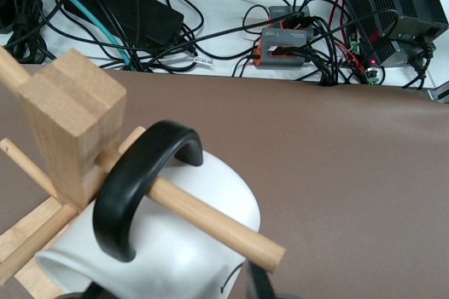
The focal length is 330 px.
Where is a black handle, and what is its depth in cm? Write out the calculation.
Position in the image: (166, 139)
Endpoints: (99, 246), (185, 127)
Size in the image = sqrt((185 - 99)^2 + (246 - 127)^2) = 147 px
True size: about 5.2 cm
Depth = focal length * true size / size in the image = 330 * 5.2 / 147 = 11.7 cm
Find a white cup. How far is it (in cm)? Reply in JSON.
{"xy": [171, 286], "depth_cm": 13.1}
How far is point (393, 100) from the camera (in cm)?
66.7
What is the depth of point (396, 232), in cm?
54.6
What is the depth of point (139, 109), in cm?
50.3
